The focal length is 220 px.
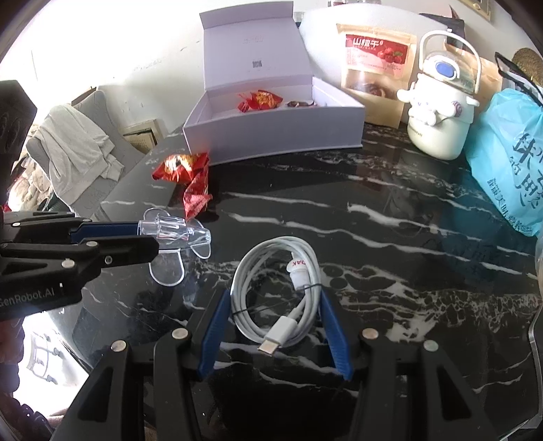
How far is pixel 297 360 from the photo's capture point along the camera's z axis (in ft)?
0.357

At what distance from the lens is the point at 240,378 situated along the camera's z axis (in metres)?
0.104

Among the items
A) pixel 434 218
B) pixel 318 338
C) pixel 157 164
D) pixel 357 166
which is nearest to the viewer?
pixel 318 338

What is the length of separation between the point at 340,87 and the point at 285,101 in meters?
0.121

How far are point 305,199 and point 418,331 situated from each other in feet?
0.492

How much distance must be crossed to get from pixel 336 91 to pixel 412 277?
29.5 centimetres

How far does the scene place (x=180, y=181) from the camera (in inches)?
8.81

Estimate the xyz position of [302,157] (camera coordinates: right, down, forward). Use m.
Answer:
(0.037, -0.076, 0.252)

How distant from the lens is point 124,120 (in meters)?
0.827

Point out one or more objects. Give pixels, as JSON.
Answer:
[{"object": "white cable", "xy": [275, 287]}]

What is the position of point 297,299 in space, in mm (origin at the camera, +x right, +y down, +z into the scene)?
(18, 52, 137)

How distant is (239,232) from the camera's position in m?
0.182

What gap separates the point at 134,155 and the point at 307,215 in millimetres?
941

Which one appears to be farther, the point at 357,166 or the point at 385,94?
the point at 385,94

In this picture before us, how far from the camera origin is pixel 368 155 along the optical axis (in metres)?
0.249

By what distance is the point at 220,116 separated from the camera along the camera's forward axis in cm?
38.4

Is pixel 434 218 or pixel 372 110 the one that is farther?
pixel 372 110

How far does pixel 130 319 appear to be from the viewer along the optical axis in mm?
132
